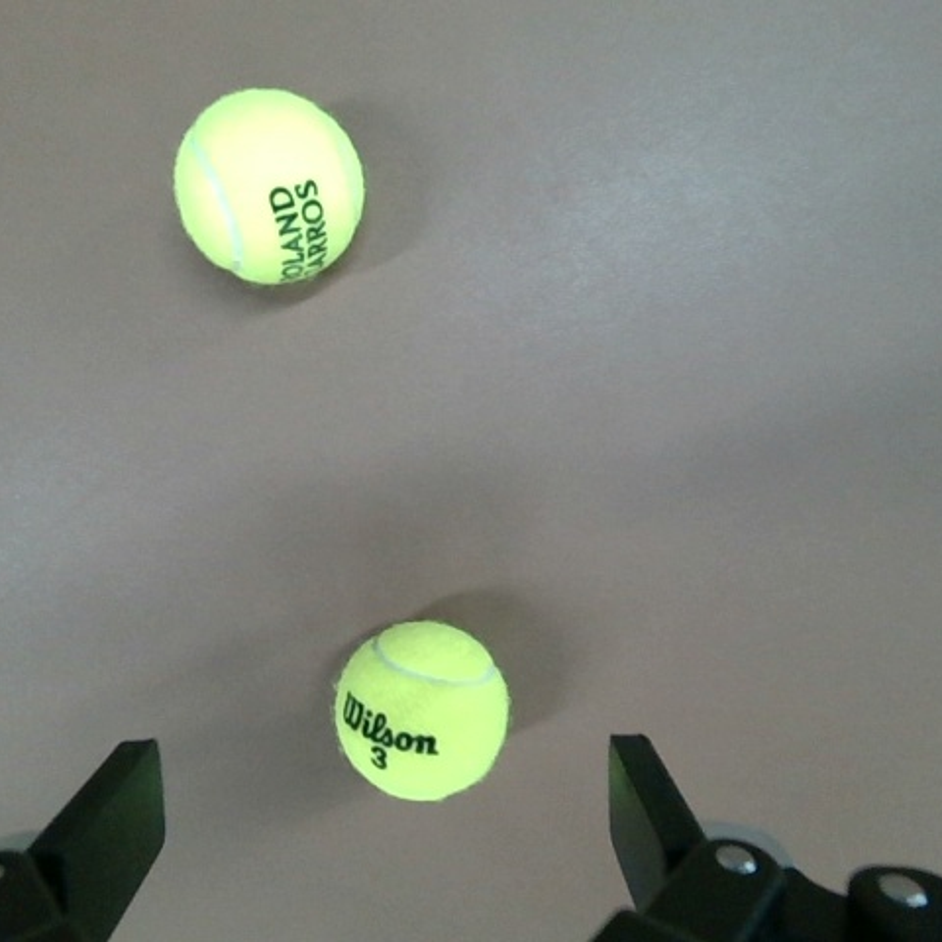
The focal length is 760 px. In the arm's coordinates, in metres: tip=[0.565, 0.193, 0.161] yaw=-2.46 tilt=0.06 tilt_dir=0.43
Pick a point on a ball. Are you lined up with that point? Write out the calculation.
Ball: at (267, 167)
Where the gripper would land: (429, 574)
Gap right in the picture ~ -0.048 m
Gap up in the picture ~ 0.152 m
Picture right, in the arm's axes = (cos(yaw), sin(yaw)) = (cos(-2.46), sin(-2.46)) = (-0.777, -0.630)
Picture up, in the arm's axes = (-sin(yaw), cos(yaw)) = (0.630, -0.777)
Move = gap right * picture right + gap up * picture up = -0.048 * (-0.777, -0.630) + 0.152 * (0.630, -0.777) = (0.133, -0.088) m
Goal = tip + move = (0.565, 0.193) + (0.133, -0.088) = (0.698, 0.105) m
Distance to move = sqrt(0.133**2 + (-0.088)**2) = 0.159 m
Lined up (within 0.02 m)? 0.159 >= 0.02, so no
